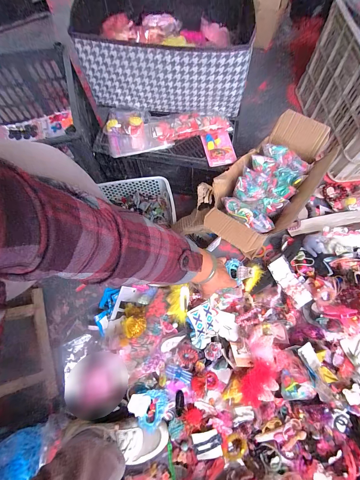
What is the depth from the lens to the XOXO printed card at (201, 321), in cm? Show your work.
Opposite edges: (205, 301), (205, 336)
Actual size across the line of sight ~ 8.6 cm
Apparent size = 336 - 301 = 35 px
Focal length ~ 230 px
Depth = focal length * actual size / apparent size = 230 * 8.6 / 35 = 56.5 cm
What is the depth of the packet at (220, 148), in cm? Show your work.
Opposite edges: (213, 131), (224, 166)
Actual size across the line of sight ~ 9.9 cm
Apparent size = sqrt((224 - 213)**2 + (166 - 131)**2) = 37 px
Depth = focal length * actual size / apparent size = 230 * 9.9 / 37 = 61.5 cm
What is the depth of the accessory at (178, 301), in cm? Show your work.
Opposite edges: (179, 284), (179, 323)
Actual size across the line of sight ~ 9.5 cm
Apparent size = 323 - 284 = 39 px
Depth = focal length * actual size / apparent size = 230 * 9.5 / 39 = 56.0 cm
